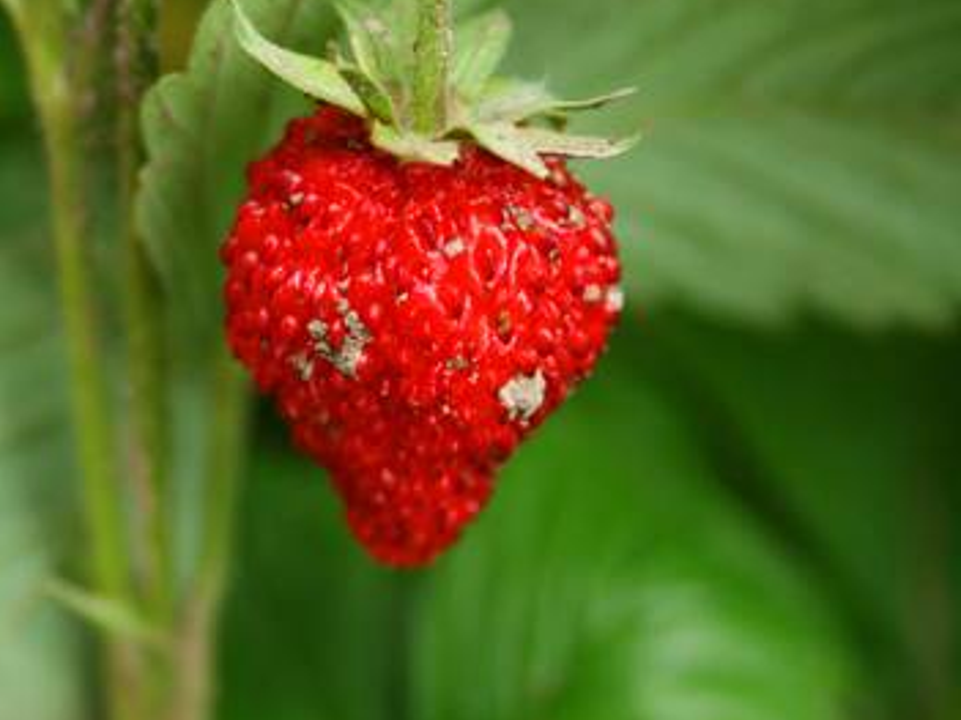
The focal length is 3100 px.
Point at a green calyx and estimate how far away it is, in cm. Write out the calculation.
Location: (466, 99)
Endpoints: (236, 28), (631, 143)
Size in the image = √((631 − 236)² + (143 − 28)²) = 411 px
Physical size ≈ 1.5 cm
Depth = focal length × physical size / size in the image = 3100 × 1.5 / 411 = 11.3 cm
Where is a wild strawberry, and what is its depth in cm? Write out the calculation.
Location: (414, 283)
Endpoints: (398, 31), (420, 562)
Size in the image = √((420 − 398)² + (562 − 31)²) = 531 px
Physical size ≈ 2.0 cm
Depth = focal length × physical size / size in the image = 3100 × 2.0 / 531 = 11.7 cm
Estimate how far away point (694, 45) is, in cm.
13.7
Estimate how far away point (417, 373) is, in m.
0.12
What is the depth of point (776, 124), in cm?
14.1
